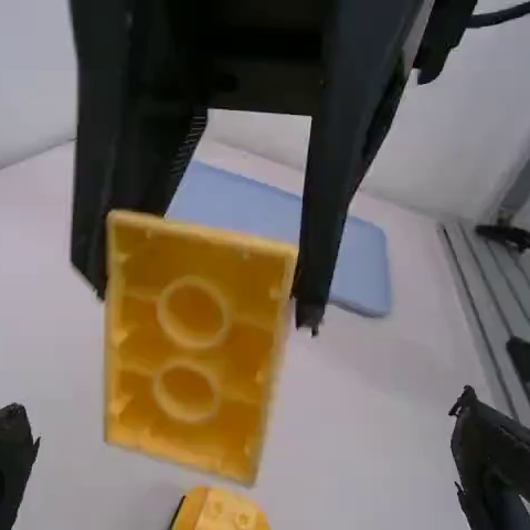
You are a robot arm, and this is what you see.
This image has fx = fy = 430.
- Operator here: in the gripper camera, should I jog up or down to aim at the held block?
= up
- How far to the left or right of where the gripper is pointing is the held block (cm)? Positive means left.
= +0.9
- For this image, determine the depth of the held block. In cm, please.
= 7.9
